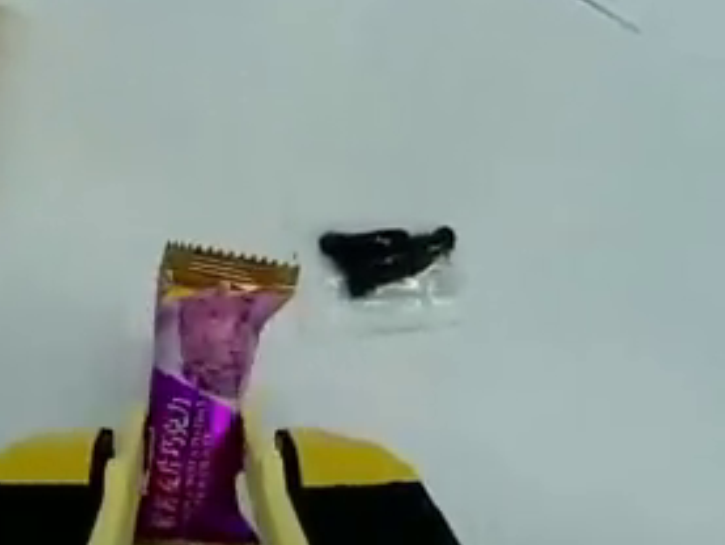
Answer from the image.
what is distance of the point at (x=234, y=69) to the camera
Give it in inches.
9.6 in
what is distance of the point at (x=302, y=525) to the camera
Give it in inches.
3.1 in
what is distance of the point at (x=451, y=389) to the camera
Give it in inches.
8.1 in
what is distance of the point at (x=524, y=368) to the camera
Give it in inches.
8.6 in
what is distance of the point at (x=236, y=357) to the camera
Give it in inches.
5.5 in
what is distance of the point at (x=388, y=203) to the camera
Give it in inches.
9.2 in
